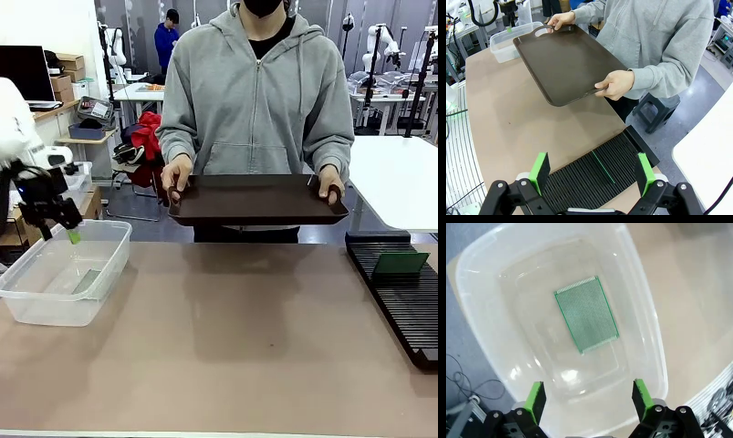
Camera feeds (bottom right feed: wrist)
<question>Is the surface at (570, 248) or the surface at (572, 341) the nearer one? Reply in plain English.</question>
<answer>The surface at (570, 248) sits closer.</answer>
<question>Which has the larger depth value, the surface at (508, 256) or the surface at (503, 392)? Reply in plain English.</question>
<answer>My answer is the surface at (503, 392).</answer>
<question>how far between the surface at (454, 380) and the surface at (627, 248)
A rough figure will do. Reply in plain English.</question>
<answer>Around 1.52m, point to point.</answer>
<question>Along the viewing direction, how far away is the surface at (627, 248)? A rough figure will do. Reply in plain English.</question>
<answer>Depth: 0.18m.</answer>
